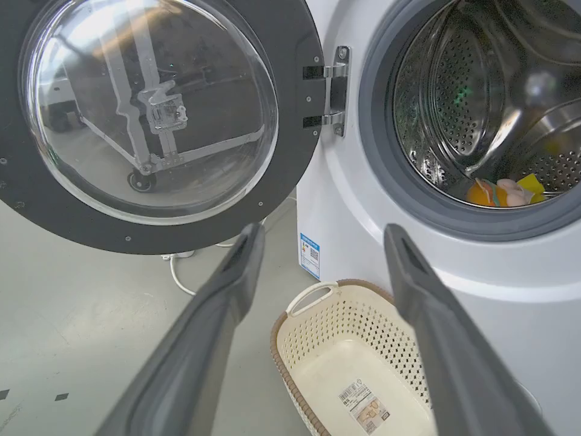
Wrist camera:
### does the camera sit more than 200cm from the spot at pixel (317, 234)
No.

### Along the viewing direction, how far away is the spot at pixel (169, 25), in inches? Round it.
Roughly 13in.

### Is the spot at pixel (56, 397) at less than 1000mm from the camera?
Yes.

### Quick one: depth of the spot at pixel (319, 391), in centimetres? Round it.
Roughly 55cm.

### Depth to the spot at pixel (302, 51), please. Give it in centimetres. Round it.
Roughly 42cm.

